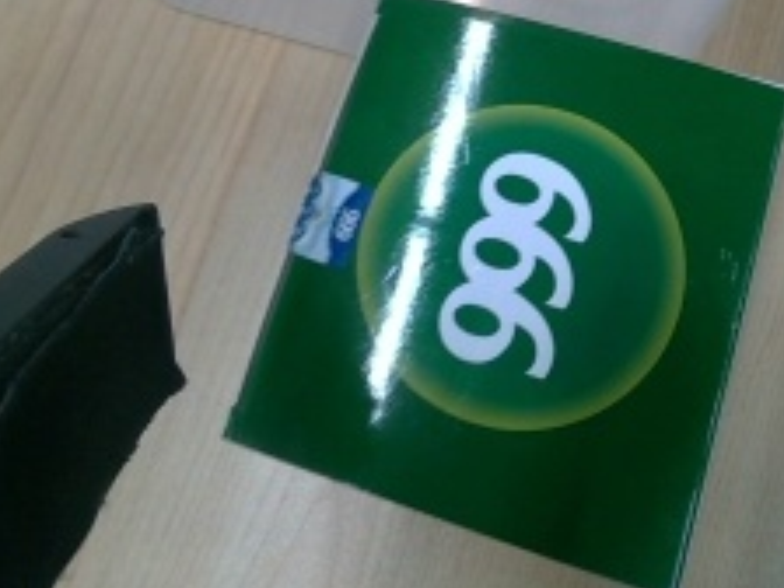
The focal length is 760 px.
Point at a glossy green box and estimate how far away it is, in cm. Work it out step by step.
Position in the image: (491, 358)
Opposite edges: (448, 519), (607, 44)
Apparent size = sqrt((607 - 448)^2 + (519 - 44)^2) = 501 px
True size: about 8.4 cm
Distance = focal length * true size / apparent size = 760 * 8.4 / 501 = 12.7 cm
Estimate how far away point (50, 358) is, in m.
0.07
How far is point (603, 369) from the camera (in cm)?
12.2
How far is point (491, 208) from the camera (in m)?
0.13
